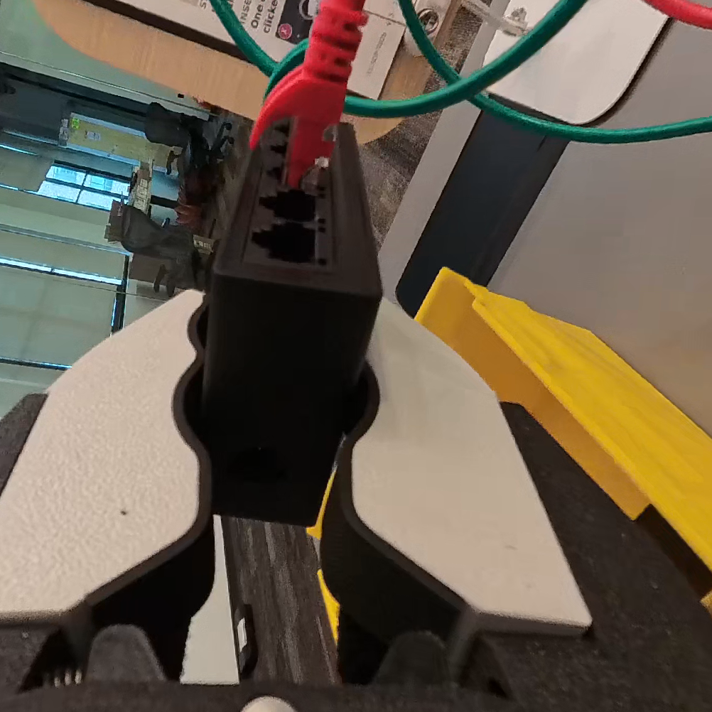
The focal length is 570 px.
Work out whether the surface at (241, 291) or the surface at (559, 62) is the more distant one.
the surface at (559, 62)

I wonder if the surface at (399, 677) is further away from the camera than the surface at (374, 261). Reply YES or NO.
NO

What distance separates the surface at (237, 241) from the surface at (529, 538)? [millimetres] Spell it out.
fifty-seven millimetres

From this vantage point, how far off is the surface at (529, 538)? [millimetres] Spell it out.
seventy-six millimetres

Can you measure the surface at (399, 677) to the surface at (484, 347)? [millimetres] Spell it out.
two hundred ninety-six millimetres

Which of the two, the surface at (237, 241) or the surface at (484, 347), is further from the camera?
the surface at (484, 347)

